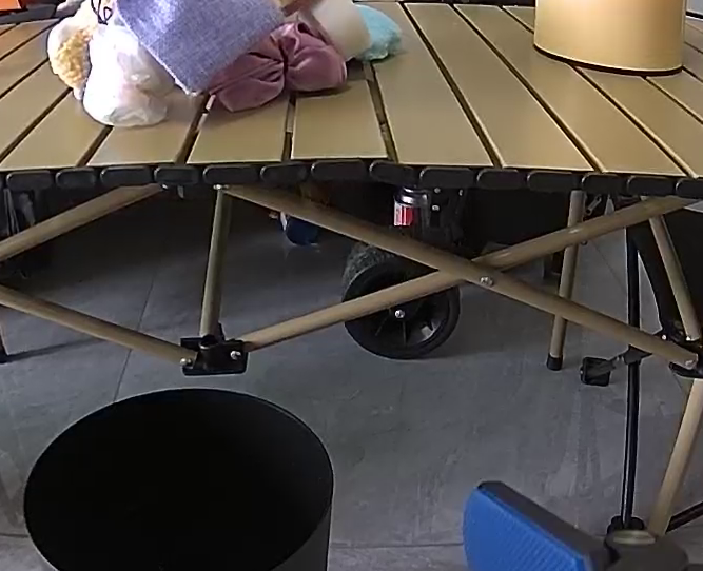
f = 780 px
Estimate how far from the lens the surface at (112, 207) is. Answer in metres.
Looking through the camera, the surface at (112, 207) is about 0.535 m away.
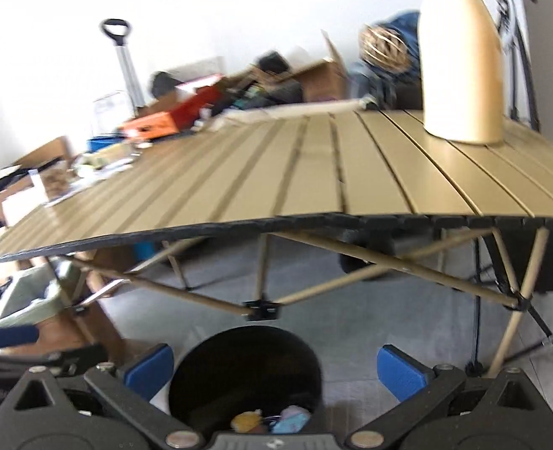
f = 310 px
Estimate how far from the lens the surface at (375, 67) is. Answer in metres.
Looking through the camera, the surface at (375, 67) is about 1.032 m away.
